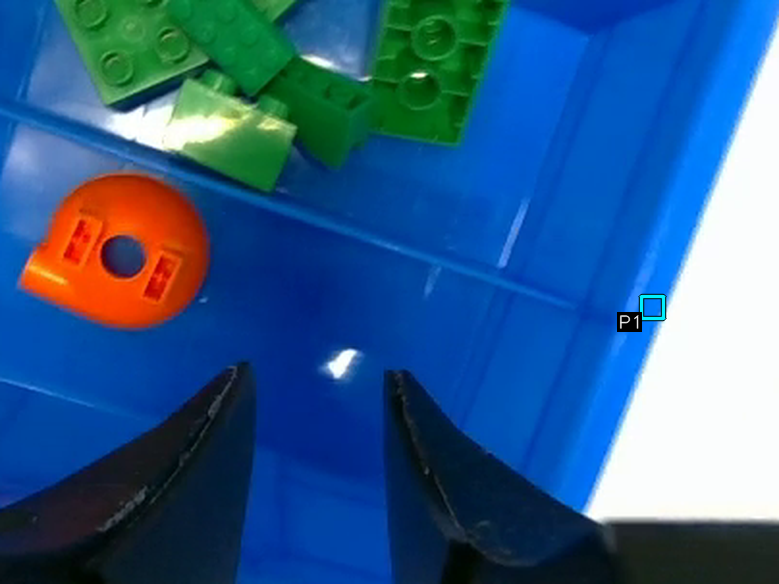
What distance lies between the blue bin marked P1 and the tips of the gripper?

79 mm, roughly.

